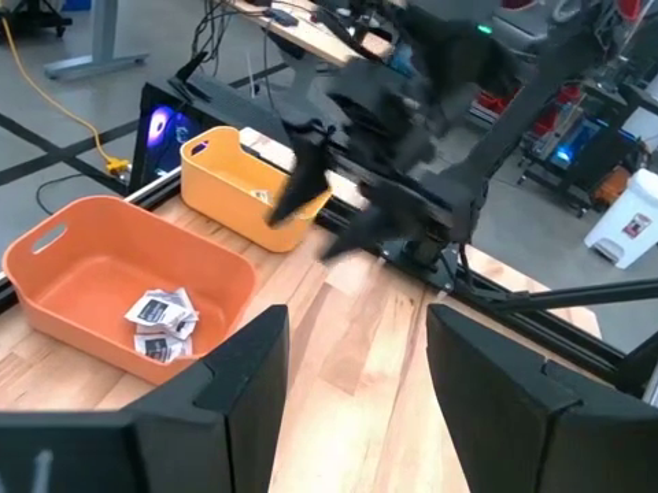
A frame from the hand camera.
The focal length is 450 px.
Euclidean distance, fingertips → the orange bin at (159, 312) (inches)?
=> approx. 15.2 inches
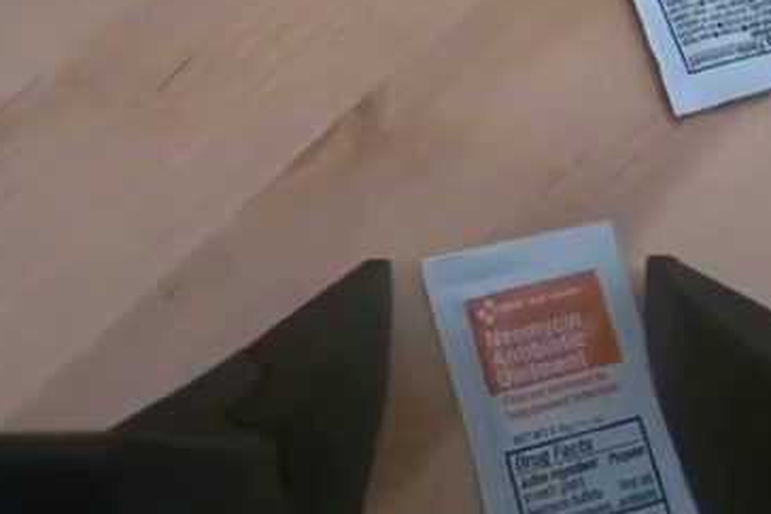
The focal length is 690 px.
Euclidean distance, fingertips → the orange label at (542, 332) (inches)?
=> approx. 0.3 inches
